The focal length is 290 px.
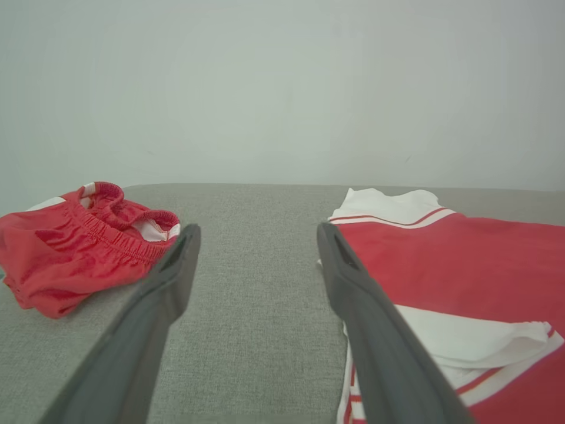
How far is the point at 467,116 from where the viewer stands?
619mm

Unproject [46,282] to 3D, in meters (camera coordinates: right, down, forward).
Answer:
(-0.193, 0.057, 0.211)

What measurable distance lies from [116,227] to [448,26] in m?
0.648

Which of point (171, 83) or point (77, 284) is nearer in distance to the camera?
point (77, 284)

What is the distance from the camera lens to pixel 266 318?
0.237 meters

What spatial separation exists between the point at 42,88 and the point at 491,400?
85.0cm

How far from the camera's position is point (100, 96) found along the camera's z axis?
58.0 centimetres

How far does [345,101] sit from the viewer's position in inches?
23.62

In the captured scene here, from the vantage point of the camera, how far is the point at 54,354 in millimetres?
202

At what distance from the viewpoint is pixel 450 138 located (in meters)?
0.638

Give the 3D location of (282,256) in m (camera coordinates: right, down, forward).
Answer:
(0.000, 0.048, 0.304)

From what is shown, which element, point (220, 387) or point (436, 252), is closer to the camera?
point (220, 387)

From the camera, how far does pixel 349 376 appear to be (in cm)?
19.8

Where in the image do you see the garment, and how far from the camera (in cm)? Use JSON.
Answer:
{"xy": [496, 276], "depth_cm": 28.7}

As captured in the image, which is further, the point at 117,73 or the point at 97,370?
the point at 117,73

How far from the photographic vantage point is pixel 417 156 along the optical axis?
0.654m

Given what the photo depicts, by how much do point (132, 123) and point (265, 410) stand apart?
0.623m

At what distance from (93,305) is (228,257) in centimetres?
13.5
